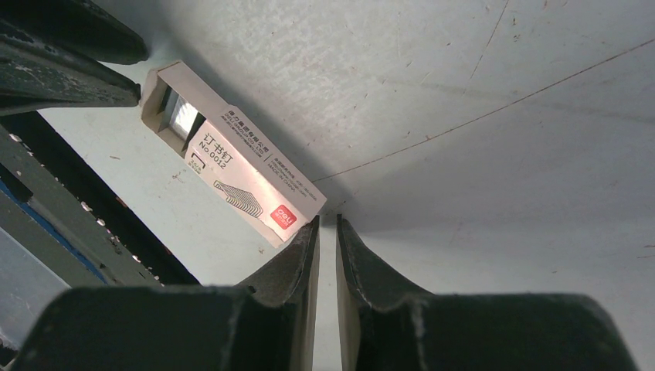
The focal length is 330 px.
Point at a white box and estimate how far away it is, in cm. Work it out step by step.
Location: (230, 154)
Opposite edges: (148, 74), (304, 224)
Apparent size = sqrt((304 - 148)^2 + (224 - 74)^2) = 216 px
Physical size: about 7.8 cm
Distance = focal length * physical size / apparent size = 330 * 7.8 / 216 = 11.9 cm
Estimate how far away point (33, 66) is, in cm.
10.1
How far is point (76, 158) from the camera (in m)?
0.20
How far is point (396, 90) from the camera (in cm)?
10.9
